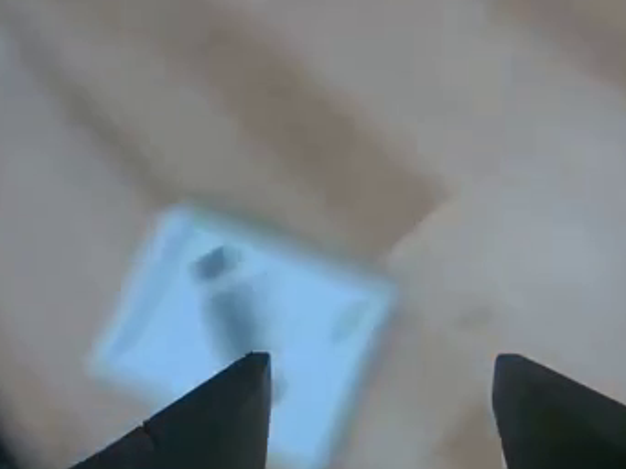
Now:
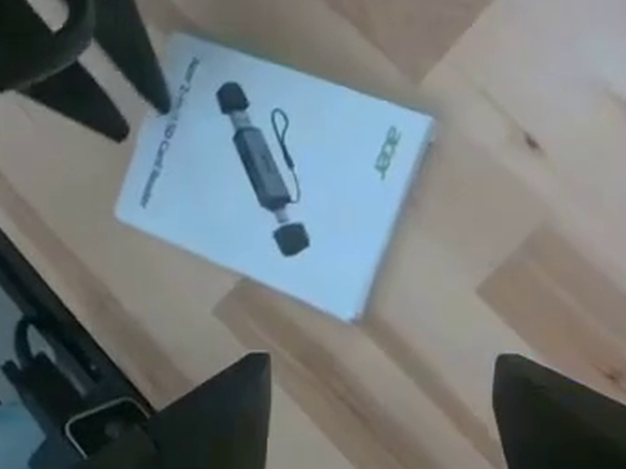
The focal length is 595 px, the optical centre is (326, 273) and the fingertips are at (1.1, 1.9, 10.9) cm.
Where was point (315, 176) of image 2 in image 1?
[285, 337]
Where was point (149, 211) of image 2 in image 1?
[125, 358]
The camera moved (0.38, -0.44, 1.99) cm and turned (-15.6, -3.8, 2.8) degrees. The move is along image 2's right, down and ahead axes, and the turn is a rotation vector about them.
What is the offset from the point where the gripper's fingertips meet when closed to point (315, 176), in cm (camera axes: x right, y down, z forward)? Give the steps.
In image 1: (285, 337)
Lens distortion: small
Corrected for the turn = (285, 337) rotated by (15.6, 3.8, -2.8) degrees = (324, 175)
Parallax in x = 324 - 315 = 9 px, too small to triangulate
Estimated depth ≈ 23.9 cm
Right of the camera = (x - centre x) * depth / focal length = (315 - 326) * 23.9 / 595 = -0.4 cm
Down from the camera = (y - centre y) * depth / focal length = (176 - 273) * 23.9 / 595 = -3.9 cm
From the fingertips = (right, down, depth) - fingertips = (-0.4, -3.9, 23.9) - (1.1, 1.9, 10.9) = (-1.5, -5.8, 13.0) cm
Would closing now pinch that exact spot? no
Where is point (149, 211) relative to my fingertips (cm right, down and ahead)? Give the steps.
In image 1: (125, 358)
Lens distortion: small
Corrected for the turn = (125, 358) rotated by (15.6, 3.8, -2.8) degrees = (169, 204)
Parallax in x = 169 - 149 = 20 px
Pixels from centre = 169 - 326 = -157 px
Depth = (focal length * move right - pixels from centre * move ahead) / parallax = (595 * 0.38 - (-157) * 1.99) / 20 = (226.1 - (-312.43)) / 20 = 538.53 / 20 = 26.9 cm
Right of the camera = (x - centre x) * depth / focal length = (149 - 326) * 26.9 / 595 = -8.0 cm
Down from the camera = (y - centre y) * depth / focal length = (211 - 273) * 26.9 / 595 = -2.8 cm
From the fingertips = (right, down, depth) - fingertips = (-8.0, -2.8, 26.9) - (1.1, 1.9, 10.9) = (-9.1, -4.7, 16.0) cm
Would closing now pinch that exact spot? no
